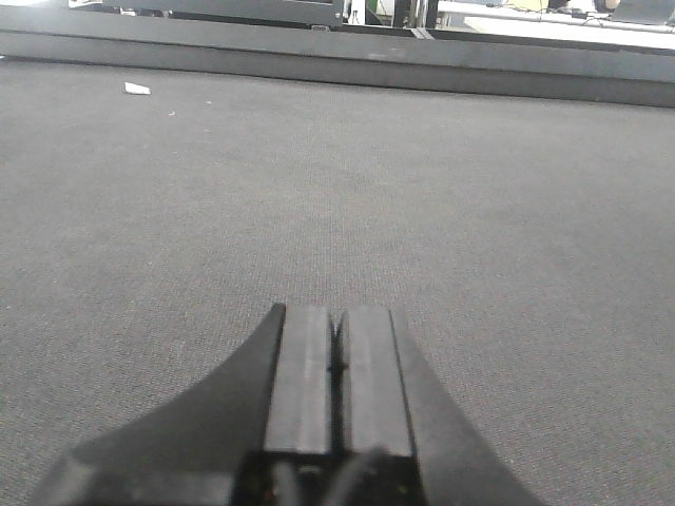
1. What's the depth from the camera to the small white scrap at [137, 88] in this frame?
about 75.5 centimetres
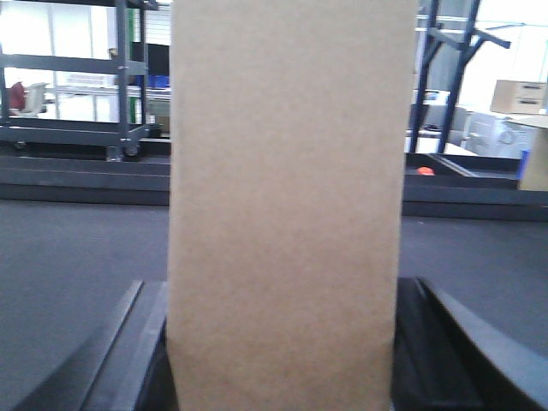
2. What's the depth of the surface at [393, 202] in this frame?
about 9.2 centimetres
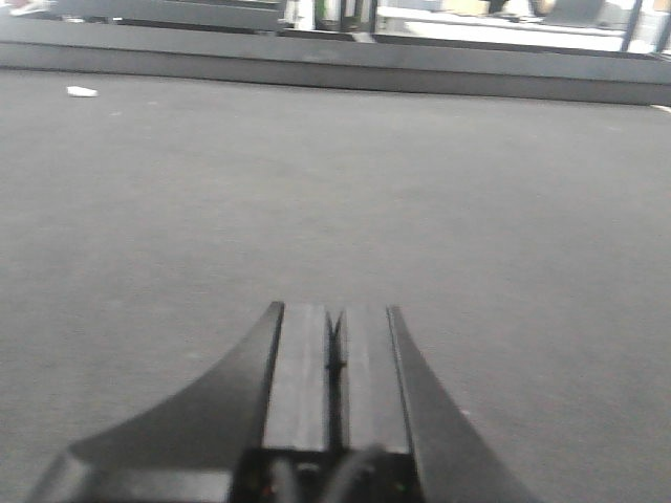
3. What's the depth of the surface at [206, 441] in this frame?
about 6.7 centimetres
